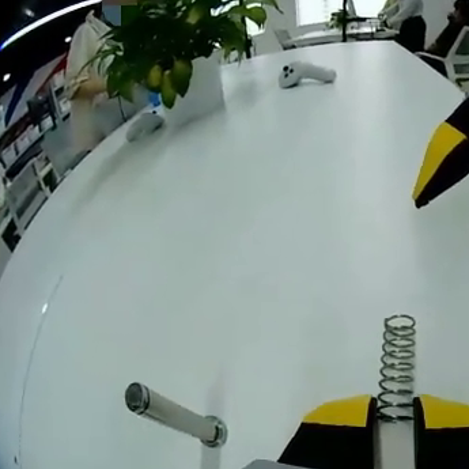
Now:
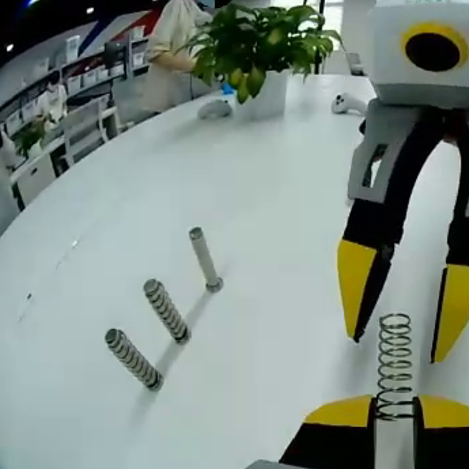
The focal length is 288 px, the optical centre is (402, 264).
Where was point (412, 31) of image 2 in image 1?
moved
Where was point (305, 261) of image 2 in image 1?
[340, 337]
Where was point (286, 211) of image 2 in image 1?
[268, 243]
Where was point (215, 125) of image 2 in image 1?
[148, 143]
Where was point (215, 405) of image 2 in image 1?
out of view
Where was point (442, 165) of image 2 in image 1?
hidden
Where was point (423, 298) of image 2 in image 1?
out of view
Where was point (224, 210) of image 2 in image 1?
[175, 266]
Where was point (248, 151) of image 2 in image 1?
[189, 162]
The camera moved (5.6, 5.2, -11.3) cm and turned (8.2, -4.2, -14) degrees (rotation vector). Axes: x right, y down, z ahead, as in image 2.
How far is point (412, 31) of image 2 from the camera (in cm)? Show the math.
Same point in image 1: it moved, so can't triangulate
Estimated depth ≈ 8.6 cm
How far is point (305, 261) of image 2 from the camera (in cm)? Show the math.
Same point in image 1: (340, 337)
Lens distortion: small
Without the rotation = (340, 337) rotated by (-8.2, 4.2, 14) degrees = (338, 365)
Parallax in y = 365 − 261 = 104 px
Pixels from centre = 365 − 264 = 101 px
Depth = (focal length × move down − pixels from centre × move ahead) / parallax = (288 × 5.2 − 101 × (-11.3)) / 104 = (1497.6 − (-1141.3)) / 104 = 2638.9 / 104 = 25.4 cm
